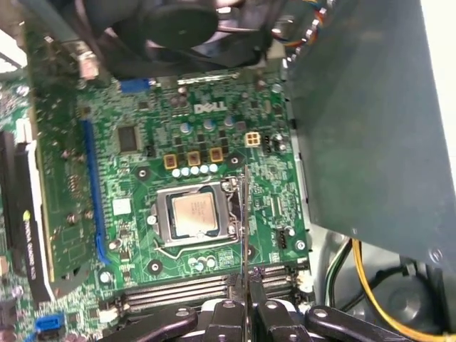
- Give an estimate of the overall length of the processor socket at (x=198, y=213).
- 66 mm
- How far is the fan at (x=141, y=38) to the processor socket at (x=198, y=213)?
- 129 mm
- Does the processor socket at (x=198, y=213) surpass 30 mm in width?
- Yes
